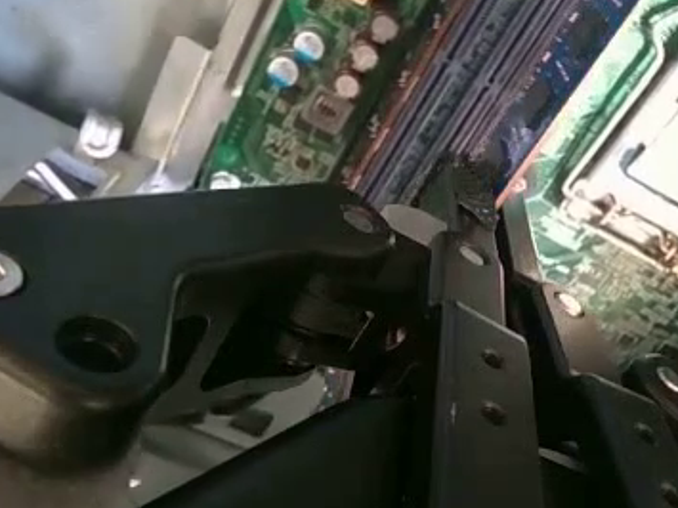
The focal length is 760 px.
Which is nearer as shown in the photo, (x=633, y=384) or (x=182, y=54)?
(x=633, y=384)

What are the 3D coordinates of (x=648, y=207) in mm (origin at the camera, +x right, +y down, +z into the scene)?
(90, -14, 209)

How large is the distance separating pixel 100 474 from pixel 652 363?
8.1 centimetres

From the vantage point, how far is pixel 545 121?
0.153 metres

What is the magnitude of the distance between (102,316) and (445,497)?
0.121ft

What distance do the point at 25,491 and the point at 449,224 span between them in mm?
86

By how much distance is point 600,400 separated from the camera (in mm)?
92

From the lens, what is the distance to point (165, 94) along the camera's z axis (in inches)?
8.71

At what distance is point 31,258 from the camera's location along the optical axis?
3.11 inches

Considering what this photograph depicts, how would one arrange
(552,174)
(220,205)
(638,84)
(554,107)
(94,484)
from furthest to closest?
(552,174)
(638,84)
(554,107)
(220,205)
(94,484)

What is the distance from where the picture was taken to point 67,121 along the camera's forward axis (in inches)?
9.54

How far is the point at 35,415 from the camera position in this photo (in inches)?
2.68

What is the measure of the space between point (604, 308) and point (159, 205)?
178 mm

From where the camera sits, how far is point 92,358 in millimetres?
74

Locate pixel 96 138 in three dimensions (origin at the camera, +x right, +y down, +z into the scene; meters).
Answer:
(-0.065, -0.032, 0.216)

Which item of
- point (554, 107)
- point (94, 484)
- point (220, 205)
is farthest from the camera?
point (554, 107)

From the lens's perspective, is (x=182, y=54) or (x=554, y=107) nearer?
(x=554, y=107)

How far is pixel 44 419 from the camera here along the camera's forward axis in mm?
68

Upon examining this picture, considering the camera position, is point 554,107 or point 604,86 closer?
point 554,107

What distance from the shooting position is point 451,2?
0.180 meters

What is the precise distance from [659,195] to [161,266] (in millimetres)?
165

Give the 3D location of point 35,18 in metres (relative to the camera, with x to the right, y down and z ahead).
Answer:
(-0.085, -0.067, 0.226)

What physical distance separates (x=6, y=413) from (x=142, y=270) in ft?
0.068
